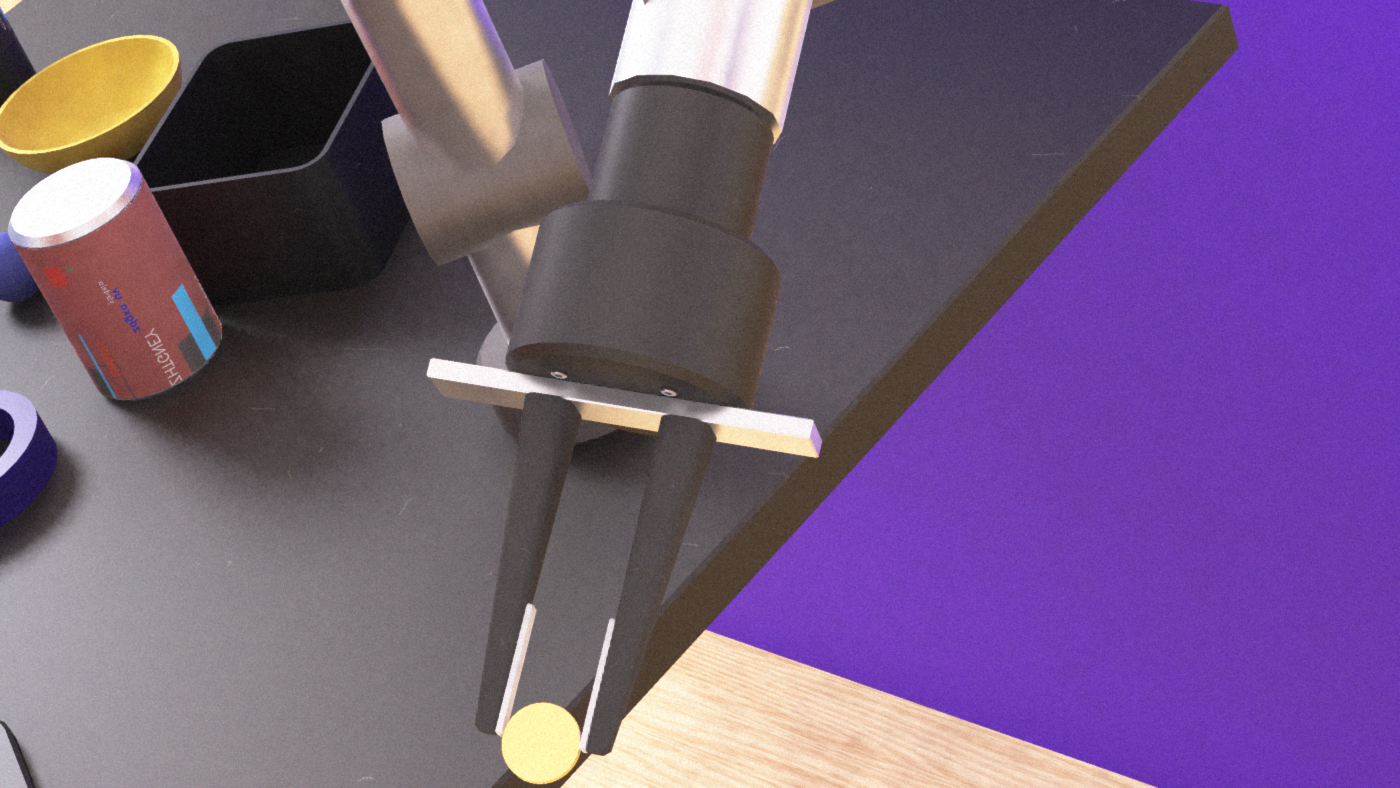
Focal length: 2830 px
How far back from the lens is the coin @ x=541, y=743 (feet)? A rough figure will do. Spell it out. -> three feet
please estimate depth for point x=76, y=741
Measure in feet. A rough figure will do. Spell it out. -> four feet
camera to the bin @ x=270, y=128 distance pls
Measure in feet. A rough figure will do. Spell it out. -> five feet
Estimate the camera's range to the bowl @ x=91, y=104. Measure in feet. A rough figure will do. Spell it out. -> six feet
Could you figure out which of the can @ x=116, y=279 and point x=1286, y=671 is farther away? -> point x=1286, y=671
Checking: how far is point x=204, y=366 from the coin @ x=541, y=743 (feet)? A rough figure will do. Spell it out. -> two feet
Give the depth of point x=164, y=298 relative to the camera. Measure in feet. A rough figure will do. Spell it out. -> five feet
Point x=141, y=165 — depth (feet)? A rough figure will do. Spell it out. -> five feet
